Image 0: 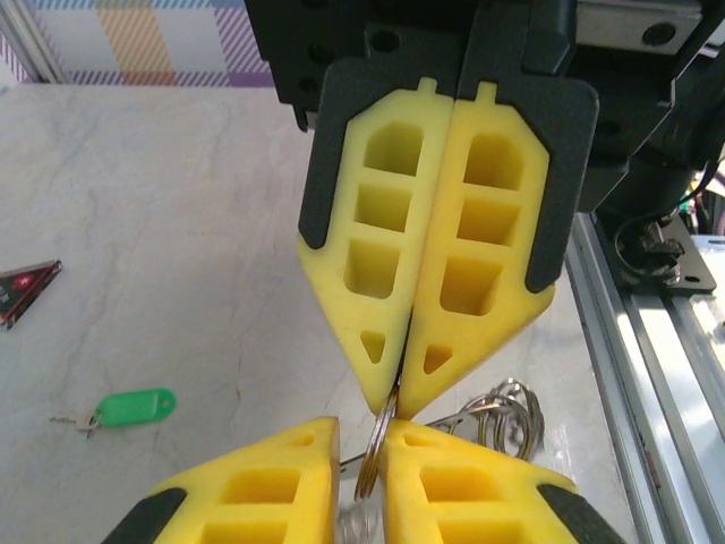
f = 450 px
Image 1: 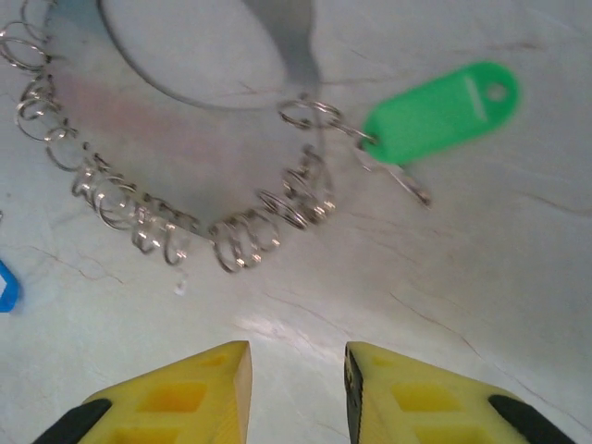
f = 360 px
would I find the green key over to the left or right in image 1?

right

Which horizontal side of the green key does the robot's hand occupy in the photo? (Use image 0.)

right

